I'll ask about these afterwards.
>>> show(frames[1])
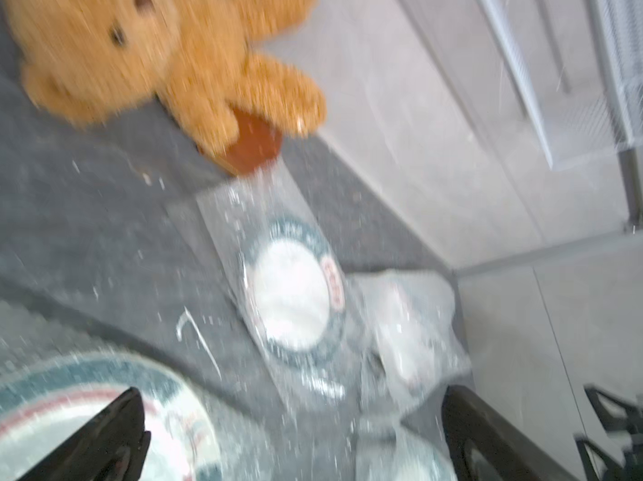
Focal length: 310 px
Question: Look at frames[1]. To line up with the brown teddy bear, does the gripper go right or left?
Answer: Left.

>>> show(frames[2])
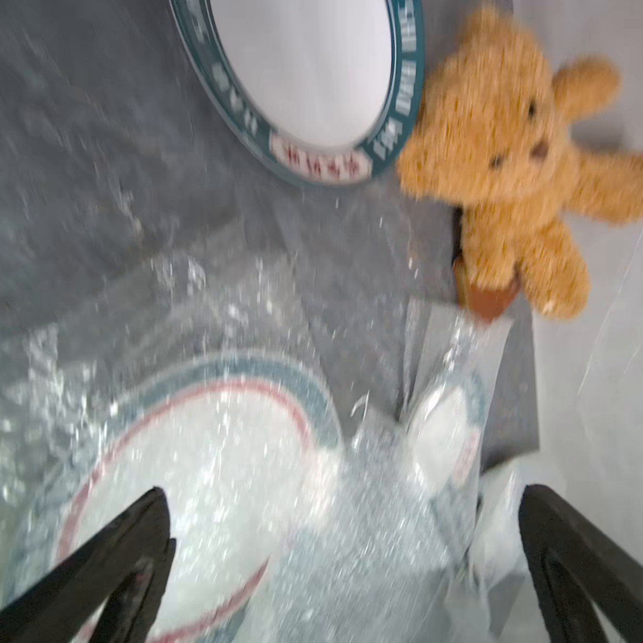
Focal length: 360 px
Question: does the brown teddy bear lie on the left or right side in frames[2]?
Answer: Right.

